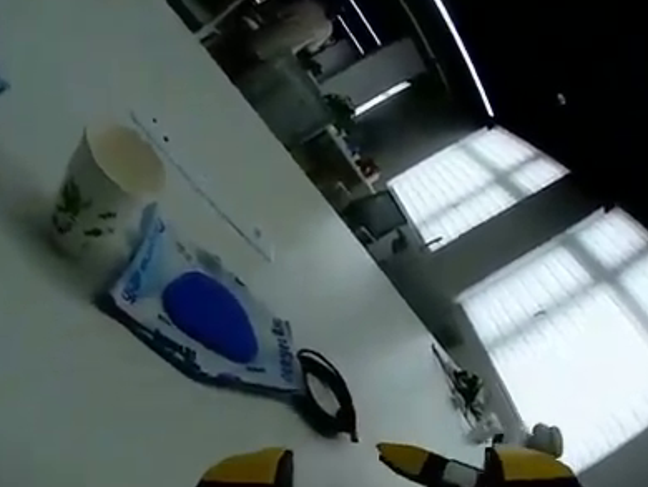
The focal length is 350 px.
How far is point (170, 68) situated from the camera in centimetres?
55.6

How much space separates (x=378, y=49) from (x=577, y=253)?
4.586 meters

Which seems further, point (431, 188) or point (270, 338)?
point (431, 188)

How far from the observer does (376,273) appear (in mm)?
1180

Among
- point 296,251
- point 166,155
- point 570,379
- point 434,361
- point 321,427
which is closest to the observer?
point 321,427

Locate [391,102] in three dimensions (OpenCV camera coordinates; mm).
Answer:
(1066, -2491, 5702)

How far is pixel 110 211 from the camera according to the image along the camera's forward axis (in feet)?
0.626

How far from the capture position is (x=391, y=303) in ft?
3.644

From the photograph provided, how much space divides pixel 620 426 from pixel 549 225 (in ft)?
6.180

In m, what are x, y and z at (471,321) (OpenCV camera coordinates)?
(1.155, 0.605, 2.542)

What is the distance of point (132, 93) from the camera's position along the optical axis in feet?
1.292

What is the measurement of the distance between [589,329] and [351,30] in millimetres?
5647

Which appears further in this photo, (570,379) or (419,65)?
(419,65)

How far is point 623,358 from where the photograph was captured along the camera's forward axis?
1.584 m

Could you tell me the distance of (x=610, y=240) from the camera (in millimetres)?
2203

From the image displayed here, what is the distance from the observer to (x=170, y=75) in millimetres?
540

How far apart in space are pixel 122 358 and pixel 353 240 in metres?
0.974

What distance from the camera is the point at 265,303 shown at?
424mm

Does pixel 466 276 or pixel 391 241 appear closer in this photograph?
pixel 466 276

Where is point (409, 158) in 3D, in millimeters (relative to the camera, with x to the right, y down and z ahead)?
(1174, -1230, 4804)

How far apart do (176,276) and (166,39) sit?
2.035 feet

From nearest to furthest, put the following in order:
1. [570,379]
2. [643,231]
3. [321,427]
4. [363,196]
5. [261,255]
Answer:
[321,427] → [261,255] → [570,379] → [643,231] → [363,196]

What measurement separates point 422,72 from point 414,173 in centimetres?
232.6
